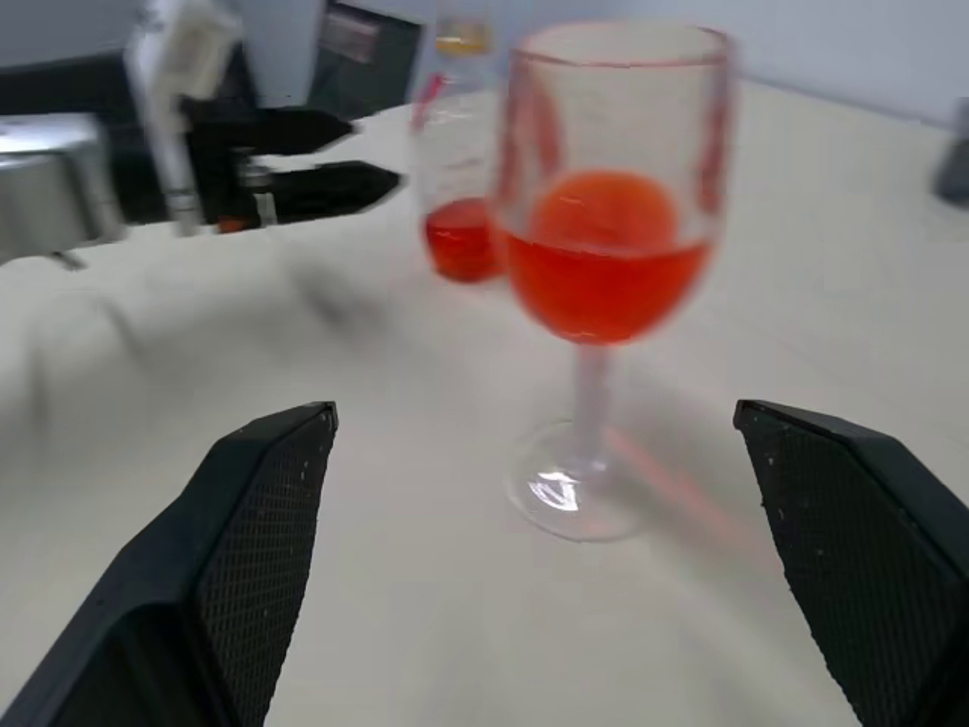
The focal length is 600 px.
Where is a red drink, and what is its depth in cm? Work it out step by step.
Position in the image: (459, 230)
Edge pixels: (452, 202), (469, 281)
Apparent size = √((469 − 452)² + (281 − 202)²) = 81 px
Physical size ≈ 5.2 cm
Depth = focal length × physical size / apparent size = 600 × 5.2 / 81 = 38.5 cm
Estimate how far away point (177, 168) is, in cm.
29.4
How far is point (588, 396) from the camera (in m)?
0.262
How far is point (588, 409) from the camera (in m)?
0.266
